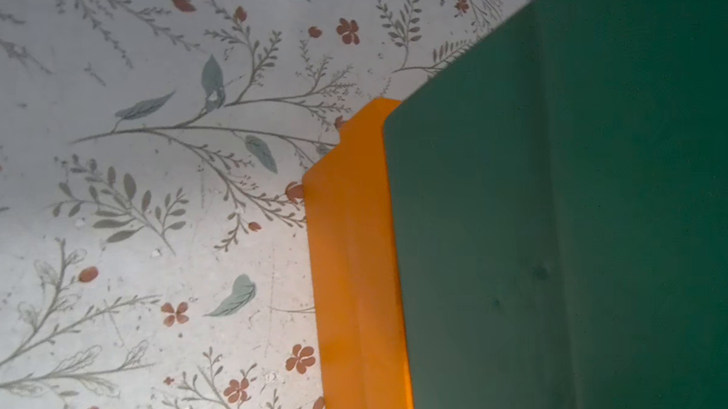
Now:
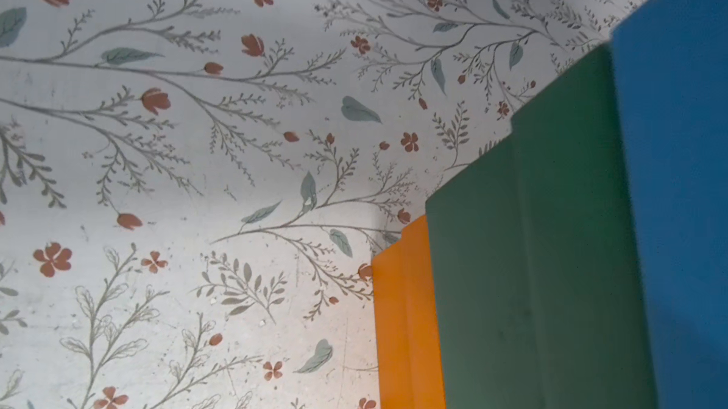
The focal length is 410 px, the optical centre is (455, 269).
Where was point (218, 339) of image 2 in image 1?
[92, 274]
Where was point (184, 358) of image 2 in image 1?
[42, 300]
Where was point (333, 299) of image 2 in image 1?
[254, 225]
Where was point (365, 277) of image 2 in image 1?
[295, 199]
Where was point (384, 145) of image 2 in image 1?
[315, 32]
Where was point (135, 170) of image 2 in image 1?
out of view
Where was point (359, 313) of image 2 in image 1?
[288, 243]
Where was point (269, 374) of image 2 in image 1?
[170, 318]
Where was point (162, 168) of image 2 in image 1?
out of view
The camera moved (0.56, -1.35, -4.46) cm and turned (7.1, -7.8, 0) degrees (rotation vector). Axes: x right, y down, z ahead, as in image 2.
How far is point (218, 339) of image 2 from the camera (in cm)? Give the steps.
In image 1: (92, 274)
Lens distortion: small
With the camera's turn undone = (92, 274) rotated by (-7.1, 7.8, 0) degrees = (179, 322)
Shift in x = 179 - 218 = -39 px
Pixels from centre = 179 - 455 = -276 px
Depth = (focal length · move right - pixels from centre · move ahead) / shift = (410 · 0.56 - (-276) · (-4.46)) / (-39) = (229.6 - 1230.96) / (-39) = -1001.36 / (-39) = 25.7 cm
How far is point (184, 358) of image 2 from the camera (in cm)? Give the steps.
In image 1: (42, 300)
Lens distortion: small
With the camera's turn undone = (42, 300) rotated by (-7.1, 7.8, 0) degrees = (136, 345)
Shift in x = 136 - 184 = -48 px
Pixels from centre = 136 - 455 = -319 px
Depth = (focal length · move right - pixels from centre · move ahead) / shift = (410 · 0.56 - (-319) · (-4.46)) / (-48) = (229.6 - 1422.74) / (-48) = -1193.14 / (-48) = 24.9 cm
